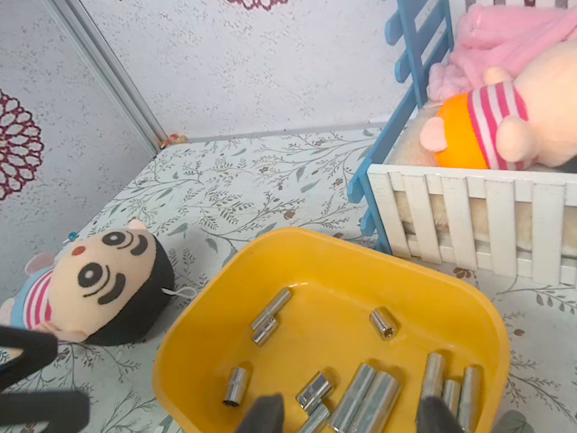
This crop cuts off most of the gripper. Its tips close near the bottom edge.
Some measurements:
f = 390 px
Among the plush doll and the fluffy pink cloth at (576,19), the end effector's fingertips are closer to the plush doll.
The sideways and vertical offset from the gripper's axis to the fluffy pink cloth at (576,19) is 20.1 cm to the right and 7.0 cm up.
